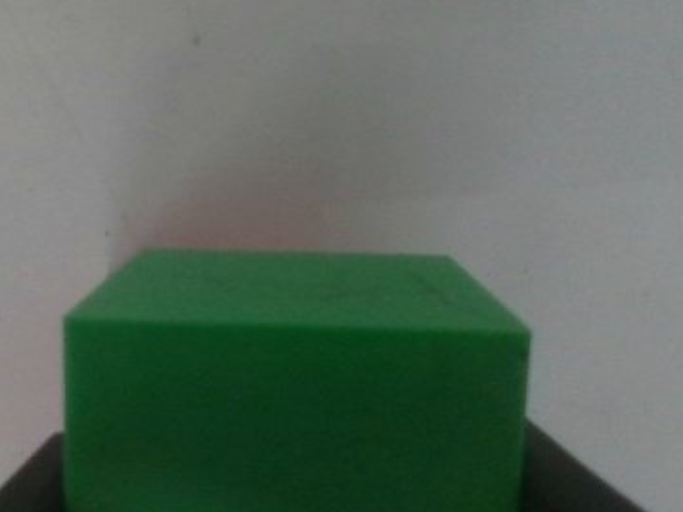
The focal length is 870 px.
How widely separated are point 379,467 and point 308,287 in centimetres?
3.8

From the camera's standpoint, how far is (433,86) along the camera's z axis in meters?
0.201

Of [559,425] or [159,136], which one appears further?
[559,425]

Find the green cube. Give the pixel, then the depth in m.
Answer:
[297,432], 0.101 m

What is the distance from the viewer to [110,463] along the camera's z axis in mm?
97

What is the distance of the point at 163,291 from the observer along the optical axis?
0.126 metres

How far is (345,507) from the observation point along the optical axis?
10.2 centimetres

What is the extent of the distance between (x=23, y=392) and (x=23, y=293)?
0.074ft

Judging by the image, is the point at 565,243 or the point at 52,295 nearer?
the point at 52,295

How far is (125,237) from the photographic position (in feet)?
0.614

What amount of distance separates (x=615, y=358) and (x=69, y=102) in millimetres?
138

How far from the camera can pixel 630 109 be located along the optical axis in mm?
208

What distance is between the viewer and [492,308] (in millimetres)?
123

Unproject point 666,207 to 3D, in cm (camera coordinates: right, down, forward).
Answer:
(7.5, -1.1, 21.1)

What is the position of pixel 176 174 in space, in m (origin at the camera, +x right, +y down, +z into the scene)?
(-0.036, -0.018, 0.189)

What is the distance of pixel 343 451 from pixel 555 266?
118 mm

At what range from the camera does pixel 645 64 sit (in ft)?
0.682

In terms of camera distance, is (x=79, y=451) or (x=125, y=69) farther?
(x=125, y=69)
